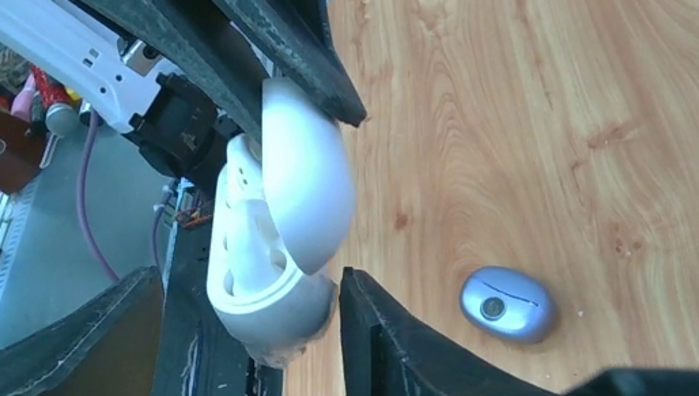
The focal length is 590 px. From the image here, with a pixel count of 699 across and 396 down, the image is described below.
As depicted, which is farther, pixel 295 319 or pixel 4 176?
pixel 4 176

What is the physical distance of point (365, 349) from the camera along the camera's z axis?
9.4 centimetres

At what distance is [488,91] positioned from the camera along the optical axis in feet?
1.782

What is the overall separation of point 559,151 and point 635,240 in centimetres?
9.3

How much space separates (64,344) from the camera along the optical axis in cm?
8.7

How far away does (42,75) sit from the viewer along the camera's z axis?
933 mm

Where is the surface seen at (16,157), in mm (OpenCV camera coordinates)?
(-542, -68, 887)

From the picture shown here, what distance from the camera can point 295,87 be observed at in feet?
0.450

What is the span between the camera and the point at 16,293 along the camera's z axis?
0.770 m

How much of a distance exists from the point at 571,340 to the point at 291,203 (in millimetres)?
346

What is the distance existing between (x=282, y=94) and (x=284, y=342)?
2.19 inches

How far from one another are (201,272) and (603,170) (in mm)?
382

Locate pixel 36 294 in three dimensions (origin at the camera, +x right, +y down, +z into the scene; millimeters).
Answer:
(-429, 132, 744)

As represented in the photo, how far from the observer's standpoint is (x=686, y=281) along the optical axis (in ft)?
1.282

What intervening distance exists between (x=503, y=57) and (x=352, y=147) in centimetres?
16.0

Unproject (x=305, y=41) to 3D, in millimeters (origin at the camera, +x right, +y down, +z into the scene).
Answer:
(-11, -37, 137)

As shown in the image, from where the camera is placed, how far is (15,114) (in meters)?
0.948

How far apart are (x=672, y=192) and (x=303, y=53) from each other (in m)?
0.370

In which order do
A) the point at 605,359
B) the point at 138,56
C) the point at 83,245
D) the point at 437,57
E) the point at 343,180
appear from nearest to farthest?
the point at 343,180, the point at 605,359, the point at 138,56, the point at 437,57, the point at 83,245

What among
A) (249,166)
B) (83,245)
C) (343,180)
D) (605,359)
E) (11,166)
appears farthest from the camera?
(11,166)

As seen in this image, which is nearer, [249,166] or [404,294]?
[249,166]

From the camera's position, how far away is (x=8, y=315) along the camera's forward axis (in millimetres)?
752

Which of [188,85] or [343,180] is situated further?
[188,85]
